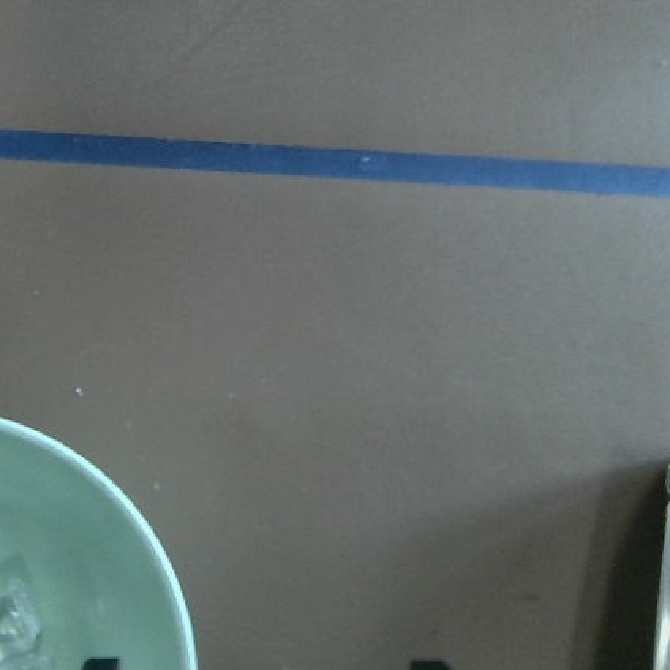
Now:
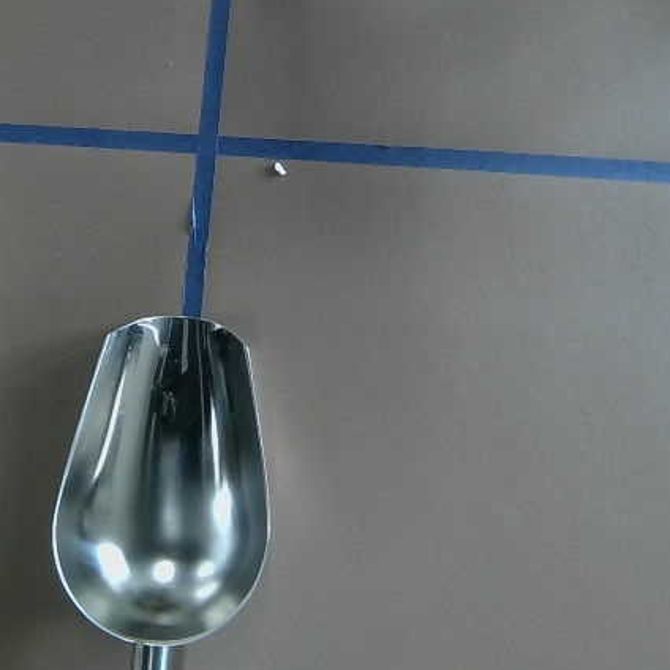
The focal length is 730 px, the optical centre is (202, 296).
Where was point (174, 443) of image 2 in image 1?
out of view
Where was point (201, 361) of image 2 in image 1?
out of view
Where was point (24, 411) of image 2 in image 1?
[471, 613]
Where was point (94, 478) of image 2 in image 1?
out of view
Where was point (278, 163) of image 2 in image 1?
out of view
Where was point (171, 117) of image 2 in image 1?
[668, 145]
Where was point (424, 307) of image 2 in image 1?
out of view
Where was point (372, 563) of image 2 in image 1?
out of view
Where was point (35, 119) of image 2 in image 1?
[457, 147]
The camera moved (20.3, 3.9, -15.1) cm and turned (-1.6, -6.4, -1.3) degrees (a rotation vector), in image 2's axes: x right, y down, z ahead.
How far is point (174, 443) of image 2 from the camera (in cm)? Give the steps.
In image 1: out of view, so can't triangulate
Depth ≈ 34.7 cm
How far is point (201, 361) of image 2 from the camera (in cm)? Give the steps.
In image 1: out of view, so can't triangulate
Depth ≈ 35.7 cm
